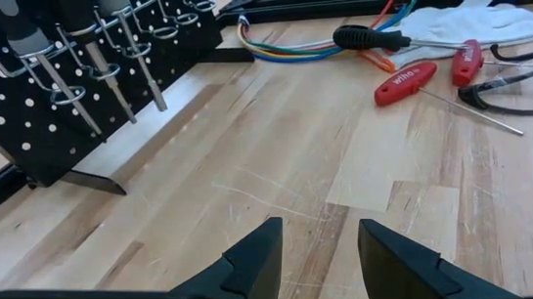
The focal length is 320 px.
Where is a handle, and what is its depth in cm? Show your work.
Pixel: (353, 37)
Edge pixels: (333, 36), (410, 40)
Span in pixels = sqrt((410 - 333)^2 + (40 - 36)^2) = 77 px
Actual span: about 9.1 cm
Depth = focal length * actual span / span in pixels = 320 * 9.1 / 77 = 37.8 cm
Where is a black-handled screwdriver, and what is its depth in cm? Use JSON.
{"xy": [75, 22], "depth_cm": 24.2}
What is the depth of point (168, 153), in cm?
32.1
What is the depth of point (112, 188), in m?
0.288
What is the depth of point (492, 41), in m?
0.337
